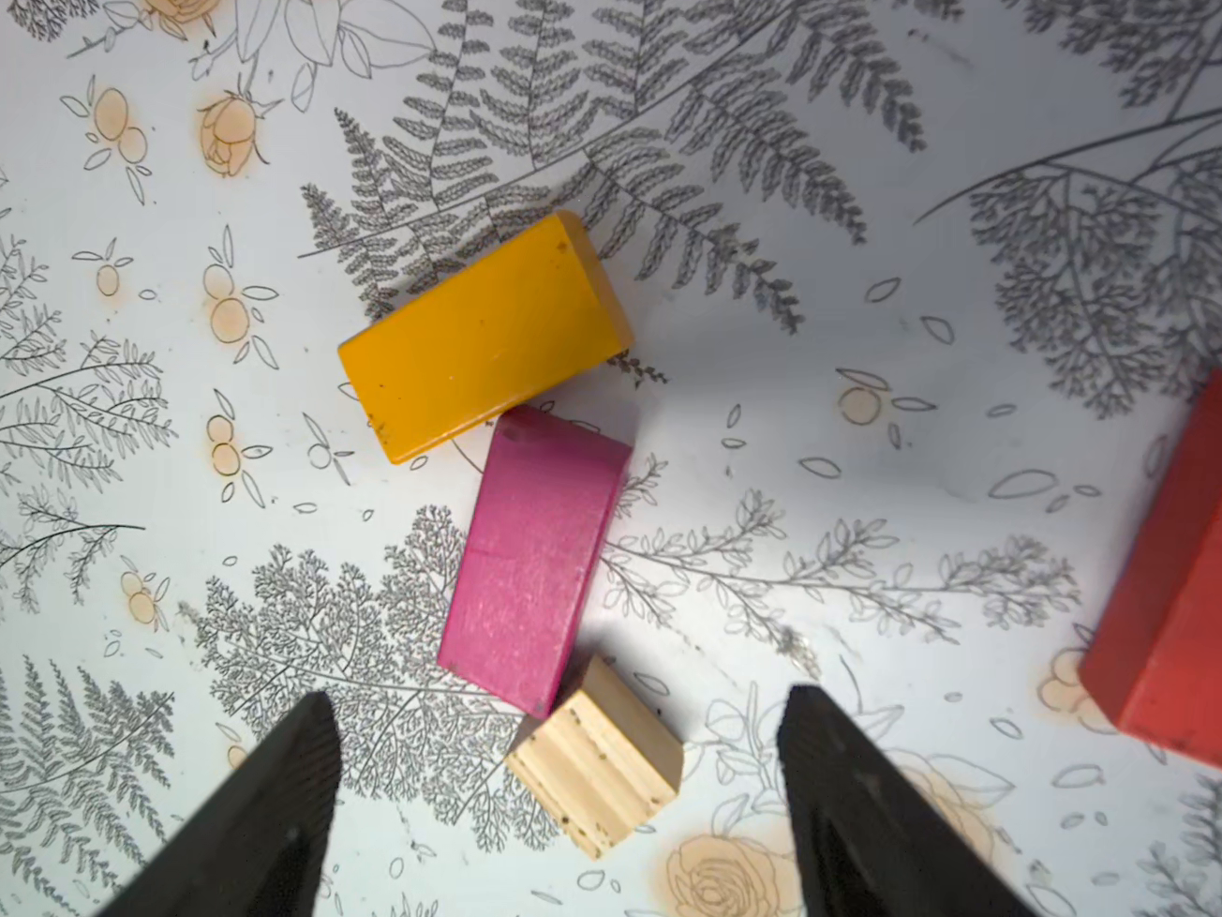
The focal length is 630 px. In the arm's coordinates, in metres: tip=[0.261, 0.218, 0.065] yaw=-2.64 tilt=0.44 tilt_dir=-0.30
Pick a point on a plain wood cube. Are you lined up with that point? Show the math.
Plain wood cube: at (597, 759)
Where the gripper would land: (630, 564)
Offset right in the image ≈ -0.004 m
Offset up in the image ≈ -0.038 m
Image right, in the arm's axes = (cos(yaw), sin(yaw)) = (cos(-2.64), sin(-2.64)) = (-0.877, -0.481)
Image up, in the arm's axes = (-sin(yaw), cos(yaw)) = (0.481, -0.877)
Move = offset right × image right + offset up × image up = -0.004 × (-0.877, -0.481) + (-0.038) × (0.481, -0.877) = (-0.015, 0.035) m
Goal = tip + move = (0.261, 0.218) + (-0.015, 0.035) = (0.246, 0.253) m
Distance to move = √((-0.015)² + 0.035²) = 0.038 m
Lined up (within 0.02 m)? 0.038 ≥ 0.02, so no
